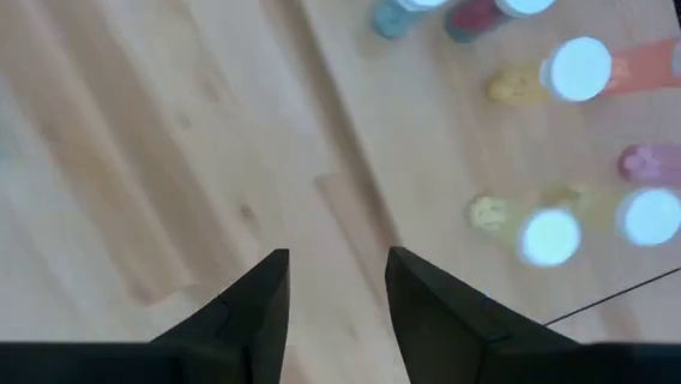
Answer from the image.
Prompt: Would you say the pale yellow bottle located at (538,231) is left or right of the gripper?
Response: right

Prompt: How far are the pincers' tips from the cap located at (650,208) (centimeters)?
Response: roughly 16 cm

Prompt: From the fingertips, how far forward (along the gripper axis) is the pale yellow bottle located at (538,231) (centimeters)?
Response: roughly 6 cm

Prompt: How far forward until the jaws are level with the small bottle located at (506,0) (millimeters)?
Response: roughly 82 mm

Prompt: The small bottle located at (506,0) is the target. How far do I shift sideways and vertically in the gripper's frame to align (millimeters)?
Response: right: 73 mm, up: 76 mm

